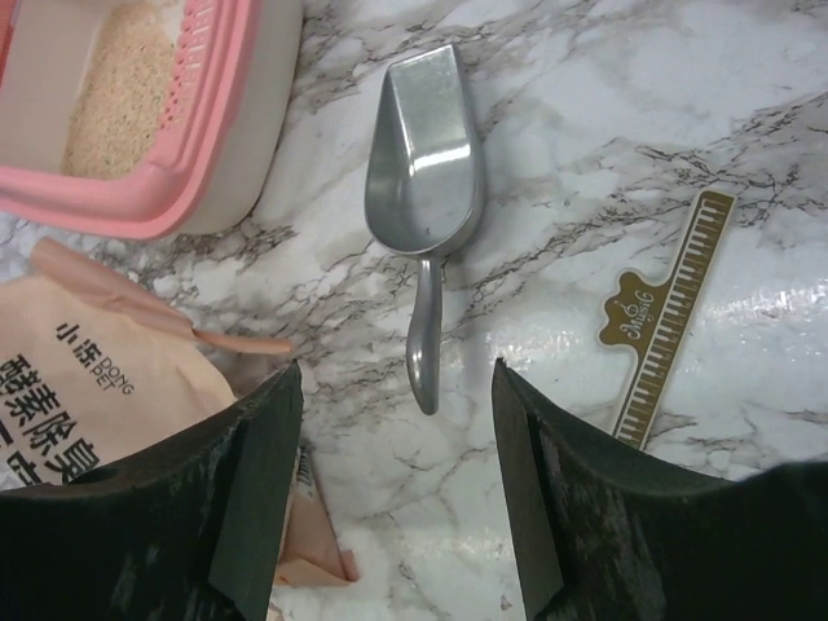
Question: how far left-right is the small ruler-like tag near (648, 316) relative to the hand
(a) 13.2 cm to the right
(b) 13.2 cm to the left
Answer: a

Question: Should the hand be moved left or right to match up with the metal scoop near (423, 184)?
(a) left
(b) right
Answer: b

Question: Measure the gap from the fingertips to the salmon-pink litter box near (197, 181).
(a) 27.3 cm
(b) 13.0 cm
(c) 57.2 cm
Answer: a

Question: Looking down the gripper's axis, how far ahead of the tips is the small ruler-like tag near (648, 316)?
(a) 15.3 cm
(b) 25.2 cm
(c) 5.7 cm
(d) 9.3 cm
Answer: d

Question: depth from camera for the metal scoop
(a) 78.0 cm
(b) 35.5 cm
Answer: b

